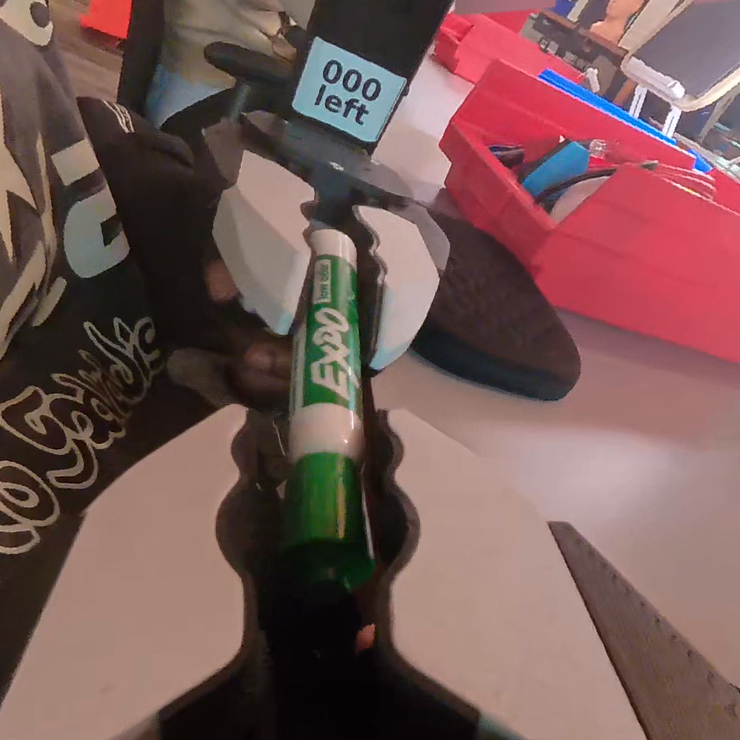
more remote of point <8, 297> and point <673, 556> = point <673, 556>
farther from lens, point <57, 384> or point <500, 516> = point <57, 384>
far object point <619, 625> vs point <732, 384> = point <732, 384>
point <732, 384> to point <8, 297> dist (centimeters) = 52.2
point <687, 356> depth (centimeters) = 51.6
